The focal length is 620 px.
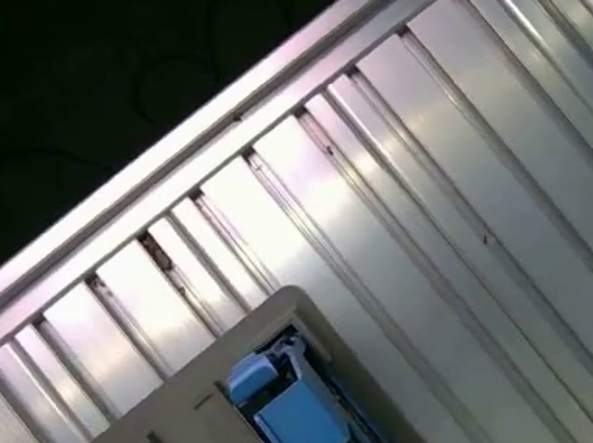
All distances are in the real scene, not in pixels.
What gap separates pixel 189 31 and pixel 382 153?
983 millimetres

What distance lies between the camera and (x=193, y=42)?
1.258m

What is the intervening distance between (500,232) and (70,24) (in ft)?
3.750

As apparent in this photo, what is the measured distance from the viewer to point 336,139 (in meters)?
0.376

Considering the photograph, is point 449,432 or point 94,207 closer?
point 449,432

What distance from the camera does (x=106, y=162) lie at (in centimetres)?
124.4

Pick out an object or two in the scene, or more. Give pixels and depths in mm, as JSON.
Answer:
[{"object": "blue bracket", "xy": [293, 420], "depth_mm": 201}]

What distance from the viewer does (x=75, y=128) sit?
1253 millimetres

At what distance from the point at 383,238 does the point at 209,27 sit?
1.001 m

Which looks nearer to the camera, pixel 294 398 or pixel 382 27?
pixel 294 398

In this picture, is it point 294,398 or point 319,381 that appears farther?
point 319,381

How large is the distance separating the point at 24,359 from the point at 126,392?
65 mm

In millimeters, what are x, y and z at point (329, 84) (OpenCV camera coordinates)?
(20, -82, 380)

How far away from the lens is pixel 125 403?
362 mm

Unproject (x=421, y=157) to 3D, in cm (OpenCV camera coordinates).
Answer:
(7.6, -3.8, 37.4)

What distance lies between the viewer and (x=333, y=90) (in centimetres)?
37.8

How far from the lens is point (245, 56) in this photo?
4.109 feet

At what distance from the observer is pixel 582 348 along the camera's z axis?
1.165 ft
